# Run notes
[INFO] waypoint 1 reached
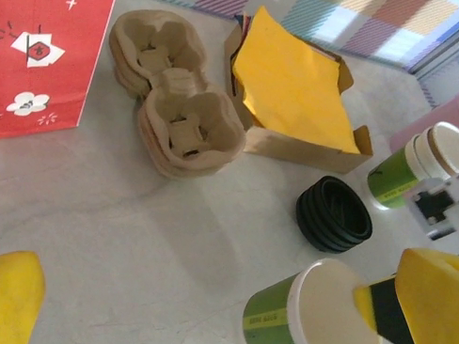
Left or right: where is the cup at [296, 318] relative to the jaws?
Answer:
Should be right.
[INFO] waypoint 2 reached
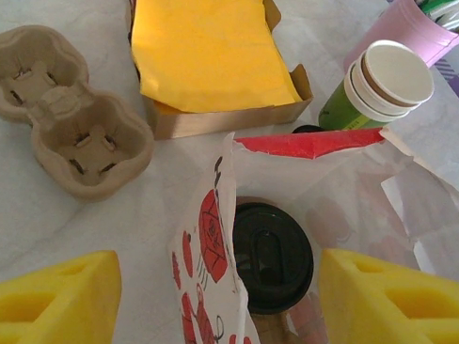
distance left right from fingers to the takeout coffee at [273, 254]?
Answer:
Looks like 4.5 centimeters to the right.
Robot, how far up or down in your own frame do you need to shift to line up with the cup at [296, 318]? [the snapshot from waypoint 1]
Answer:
Go 17.8 centimeters down.
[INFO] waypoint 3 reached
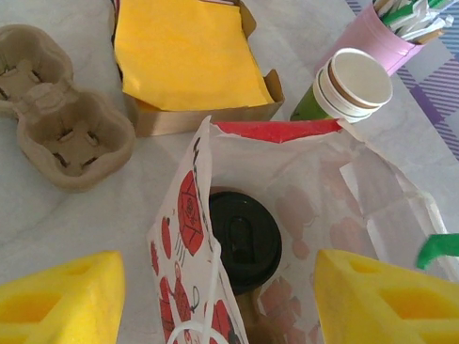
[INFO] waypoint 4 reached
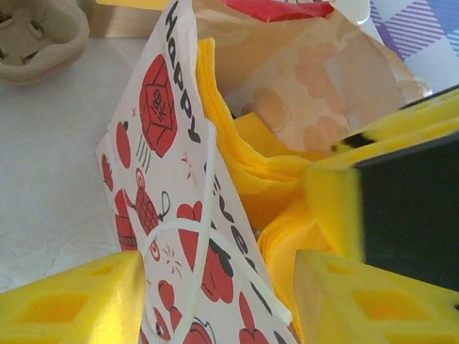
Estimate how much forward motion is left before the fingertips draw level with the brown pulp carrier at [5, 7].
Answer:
It's 30.0 centimeters.
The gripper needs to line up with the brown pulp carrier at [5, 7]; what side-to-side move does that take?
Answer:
Probably 20.2 centimeters to the left.
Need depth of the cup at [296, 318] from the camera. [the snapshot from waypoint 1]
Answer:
27.9 centimeters.
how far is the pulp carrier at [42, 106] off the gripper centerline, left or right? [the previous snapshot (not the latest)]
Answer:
About 18.3 centimeters to the left, I think.
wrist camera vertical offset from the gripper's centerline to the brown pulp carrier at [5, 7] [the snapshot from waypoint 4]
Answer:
Go 2.4 centimeters up.
